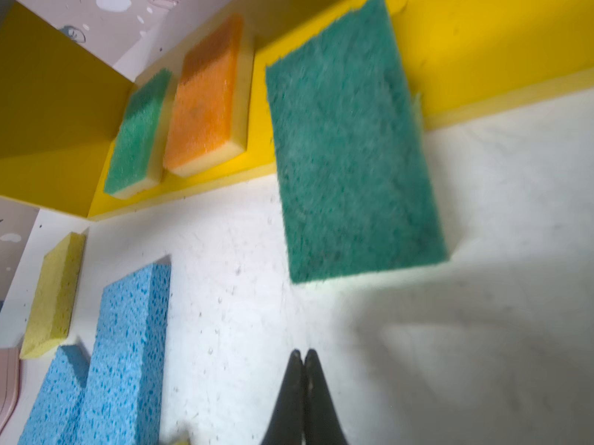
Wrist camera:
Query: Need the farther of the orange sponge near <205, 101> and the surface at <150, 235> from the camera.
Result: The surface at <150, 235>
Query: Check whether the distance from the camera to the surface at <364, 250> exceeds 200 millimeters.
Result: No
Query: Find the distance between the green sponge near <137, 134> and the camera.
Result: 245 millimeters
Query: How much further from the camera does the surface at <244, 378> appear to be than the surface at <518, 121>?
Result: 40 millimeters
Query: Kindly provide the distance between the orange sponge near <205, 101> and the surface at <548, 51>.
Result: 192 millimeters
Query: what is distance of the surface at <500, 284> to the camera
Result: 92 millimeters
